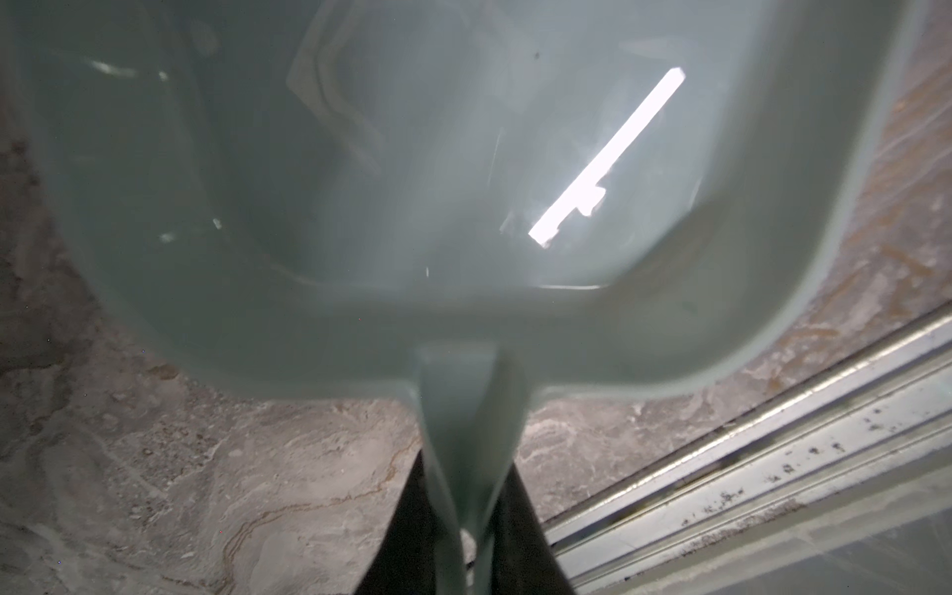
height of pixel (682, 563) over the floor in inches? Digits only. 0.0
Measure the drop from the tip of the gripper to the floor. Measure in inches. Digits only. 1.2
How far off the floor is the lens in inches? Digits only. 3.6
